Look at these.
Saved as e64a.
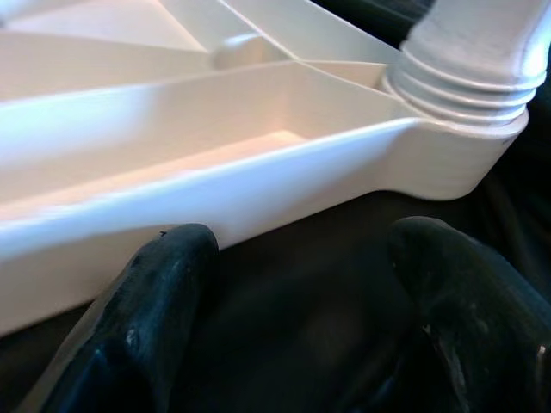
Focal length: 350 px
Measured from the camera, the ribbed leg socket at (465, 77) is 0.120 metres away.
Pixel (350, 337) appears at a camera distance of 0.105 metres.
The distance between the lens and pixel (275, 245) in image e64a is 0.118 metres.
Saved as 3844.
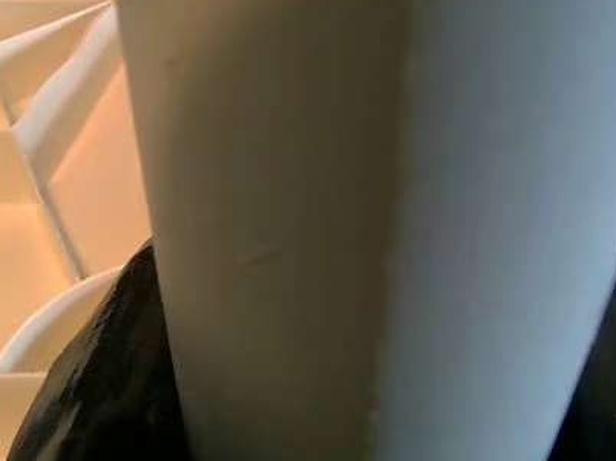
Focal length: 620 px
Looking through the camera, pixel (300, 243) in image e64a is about 0.120 metres away.
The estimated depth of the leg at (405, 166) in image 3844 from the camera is 0.051 metres.
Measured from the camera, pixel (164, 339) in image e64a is 0.064 metres away.
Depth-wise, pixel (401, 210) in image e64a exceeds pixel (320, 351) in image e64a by 0.044 metres.
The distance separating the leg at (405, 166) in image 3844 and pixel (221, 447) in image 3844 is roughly 0.033 metres.
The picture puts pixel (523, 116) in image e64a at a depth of 0.135 metres.
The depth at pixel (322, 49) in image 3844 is 0.047 metres.
